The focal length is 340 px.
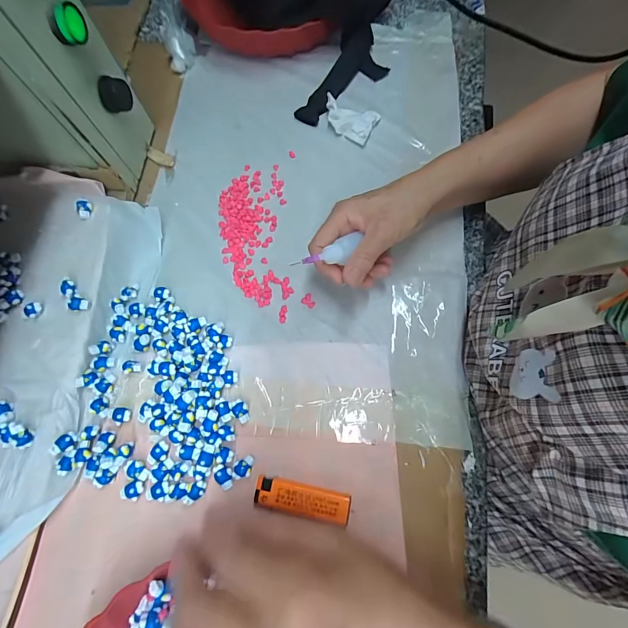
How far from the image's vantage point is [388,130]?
0.412m

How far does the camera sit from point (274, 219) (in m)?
0.385

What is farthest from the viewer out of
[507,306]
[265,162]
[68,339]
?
[265,162]

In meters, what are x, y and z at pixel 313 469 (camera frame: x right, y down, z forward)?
(0.000, 0.137, 0.299)

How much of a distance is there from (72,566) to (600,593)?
459 millimetres

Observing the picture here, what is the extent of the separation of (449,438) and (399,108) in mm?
393

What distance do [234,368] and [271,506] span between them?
4.95 inches

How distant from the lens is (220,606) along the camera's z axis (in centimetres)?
16.6

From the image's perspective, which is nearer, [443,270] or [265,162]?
[443,270]

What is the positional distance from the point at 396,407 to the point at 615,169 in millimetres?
231

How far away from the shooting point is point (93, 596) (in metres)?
0.285

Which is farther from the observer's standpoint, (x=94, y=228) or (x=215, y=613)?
(x=94, y=228)

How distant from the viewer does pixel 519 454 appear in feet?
0.747

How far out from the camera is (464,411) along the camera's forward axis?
312 mm

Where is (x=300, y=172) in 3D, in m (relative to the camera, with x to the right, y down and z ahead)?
(-0.016, -0.167, 0.403)

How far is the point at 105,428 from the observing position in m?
0.323

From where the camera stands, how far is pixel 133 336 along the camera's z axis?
345 millimetres

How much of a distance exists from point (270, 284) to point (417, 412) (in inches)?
7.55

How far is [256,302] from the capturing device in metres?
0.353

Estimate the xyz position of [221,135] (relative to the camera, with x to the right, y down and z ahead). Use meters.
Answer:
(-0.119, -0.228, 0.436)

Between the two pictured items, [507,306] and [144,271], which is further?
[144,271]

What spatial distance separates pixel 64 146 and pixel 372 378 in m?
0.379

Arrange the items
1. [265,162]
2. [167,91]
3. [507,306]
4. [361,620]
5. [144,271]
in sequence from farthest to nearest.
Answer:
[167,91] > [265,162] > [144,271] > [507,306] > [361,620]
